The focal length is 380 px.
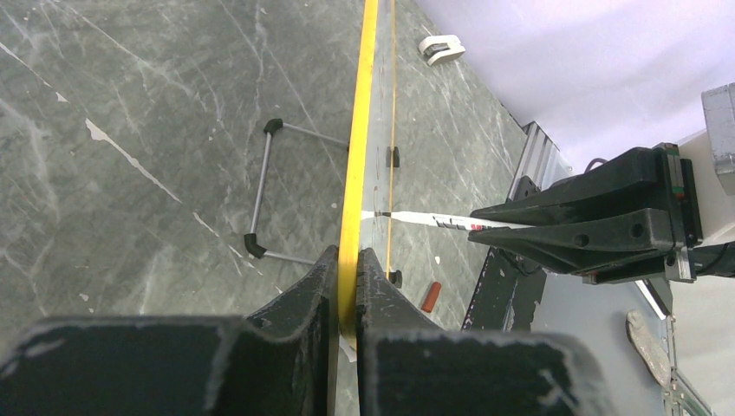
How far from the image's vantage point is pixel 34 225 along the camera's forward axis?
0.261 metres

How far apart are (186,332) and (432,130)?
57.8cm

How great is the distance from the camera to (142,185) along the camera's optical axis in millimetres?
310

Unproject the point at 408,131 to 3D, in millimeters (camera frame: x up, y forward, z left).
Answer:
(115, 545, -62)

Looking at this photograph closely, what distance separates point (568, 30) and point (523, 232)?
59.2 centimetres

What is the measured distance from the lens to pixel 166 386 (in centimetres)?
3.1

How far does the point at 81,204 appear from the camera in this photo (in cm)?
28.1

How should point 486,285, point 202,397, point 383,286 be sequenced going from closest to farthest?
point 202,397 → point 383,286 → point 486,285

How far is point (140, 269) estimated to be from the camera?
28.8cm

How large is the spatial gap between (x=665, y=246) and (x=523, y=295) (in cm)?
38.9

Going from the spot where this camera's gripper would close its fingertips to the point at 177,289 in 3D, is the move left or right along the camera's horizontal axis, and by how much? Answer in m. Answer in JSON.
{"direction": "left", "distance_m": 0.146}

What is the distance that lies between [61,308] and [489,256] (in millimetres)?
488

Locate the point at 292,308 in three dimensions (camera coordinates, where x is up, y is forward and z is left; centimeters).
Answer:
(-2.2, 8.4, 1.7)

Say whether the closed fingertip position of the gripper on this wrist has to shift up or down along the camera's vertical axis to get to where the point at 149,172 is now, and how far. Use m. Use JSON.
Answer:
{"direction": "up", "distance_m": 0.050}

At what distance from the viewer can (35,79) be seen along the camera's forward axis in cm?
29.3

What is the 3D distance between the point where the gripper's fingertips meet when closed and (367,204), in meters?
0.021

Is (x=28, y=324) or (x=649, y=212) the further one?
(x=28, y=324)

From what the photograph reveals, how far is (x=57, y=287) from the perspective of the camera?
25.7 cm

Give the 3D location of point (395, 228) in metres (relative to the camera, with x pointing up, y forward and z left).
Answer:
(-0.022, 0.462, -0.036)

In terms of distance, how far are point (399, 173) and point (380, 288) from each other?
0.410 m

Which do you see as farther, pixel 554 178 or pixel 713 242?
pixel 554 178

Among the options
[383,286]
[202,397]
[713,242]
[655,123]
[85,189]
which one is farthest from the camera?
[655,123]

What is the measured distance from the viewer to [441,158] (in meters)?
0.570

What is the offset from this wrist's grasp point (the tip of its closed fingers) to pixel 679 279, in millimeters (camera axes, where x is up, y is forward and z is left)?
(-19, 48, -173)

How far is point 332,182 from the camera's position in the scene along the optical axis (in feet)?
1.397

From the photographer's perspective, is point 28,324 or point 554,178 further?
point 554,178

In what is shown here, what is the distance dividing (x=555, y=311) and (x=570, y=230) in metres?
0.428
